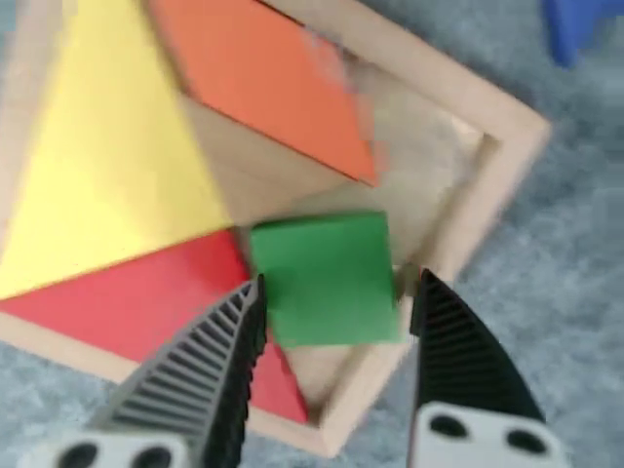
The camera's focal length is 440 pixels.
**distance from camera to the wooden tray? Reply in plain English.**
The wooden tray appears at a camera distance of 0.106 meters.

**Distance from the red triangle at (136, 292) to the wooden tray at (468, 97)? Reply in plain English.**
The vector from the wooden tray to the red triangle has a length of 0.100 meters.

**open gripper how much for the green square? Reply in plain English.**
A grasp on the green square requires a jaw opening of about 0.035 meters.

